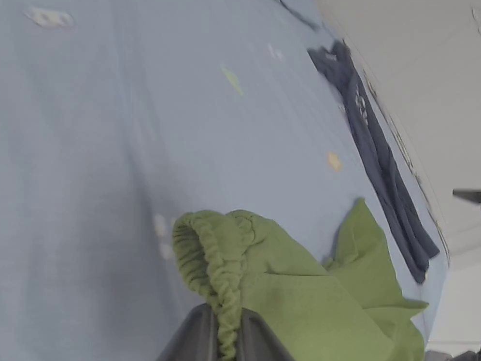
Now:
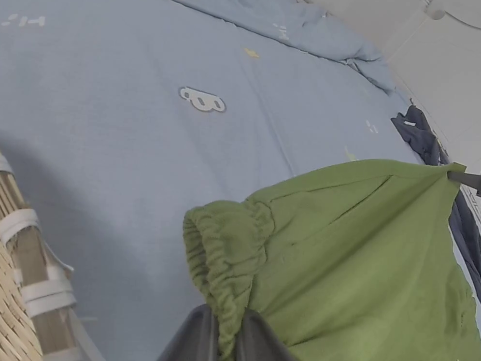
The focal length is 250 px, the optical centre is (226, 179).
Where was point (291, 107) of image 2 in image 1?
[162, 22]
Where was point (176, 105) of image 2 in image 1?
[15, 24]
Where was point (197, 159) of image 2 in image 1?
[20, 71]
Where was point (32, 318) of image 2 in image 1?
moved
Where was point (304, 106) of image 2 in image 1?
[182, 23]
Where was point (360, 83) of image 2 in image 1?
[278, 13]
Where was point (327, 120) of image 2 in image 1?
[209, 38]
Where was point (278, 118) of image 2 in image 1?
[138, 31]
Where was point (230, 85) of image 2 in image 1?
[87, 2]
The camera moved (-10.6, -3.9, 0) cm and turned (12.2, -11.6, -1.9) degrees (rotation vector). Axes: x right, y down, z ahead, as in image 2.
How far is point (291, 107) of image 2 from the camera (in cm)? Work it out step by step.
Match in image 1: (162, 22)
Lens distortion: too large to triangulate
Depth by eye ≈ 34.0 cm
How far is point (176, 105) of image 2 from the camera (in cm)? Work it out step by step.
Match in image 1: (15, 24)
Lens distortion: too large to triangulate
Depth by eye ≈ 23.1 cm
